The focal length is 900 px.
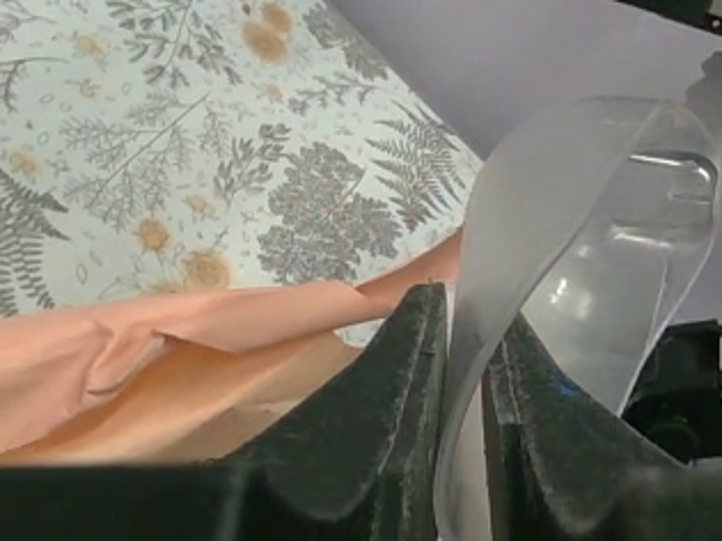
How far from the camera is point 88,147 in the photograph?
0.556 meters

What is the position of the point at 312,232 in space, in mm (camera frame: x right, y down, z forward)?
(-32, -27, 633)

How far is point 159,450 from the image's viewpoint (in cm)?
17.7

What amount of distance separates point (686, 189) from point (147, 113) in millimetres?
475

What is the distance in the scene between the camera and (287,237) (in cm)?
61.6

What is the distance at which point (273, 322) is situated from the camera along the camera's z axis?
188mm

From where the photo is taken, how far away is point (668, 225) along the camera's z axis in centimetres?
17.9

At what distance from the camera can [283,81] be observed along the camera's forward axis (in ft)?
2.308

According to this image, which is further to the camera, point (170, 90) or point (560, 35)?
point (560, 35)

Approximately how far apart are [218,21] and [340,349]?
1.773 ft

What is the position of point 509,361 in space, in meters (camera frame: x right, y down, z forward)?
(0.018, 0.011, 0.110)

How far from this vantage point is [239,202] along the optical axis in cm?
60.7

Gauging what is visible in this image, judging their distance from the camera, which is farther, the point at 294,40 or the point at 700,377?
the point at 294,40

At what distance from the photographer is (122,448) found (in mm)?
172

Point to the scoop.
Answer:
(606,239)

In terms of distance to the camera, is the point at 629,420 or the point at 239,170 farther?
the point at 239,170

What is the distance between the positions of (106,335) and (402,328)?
0.231 ft

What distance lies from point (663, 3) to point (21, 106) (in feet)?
1.233
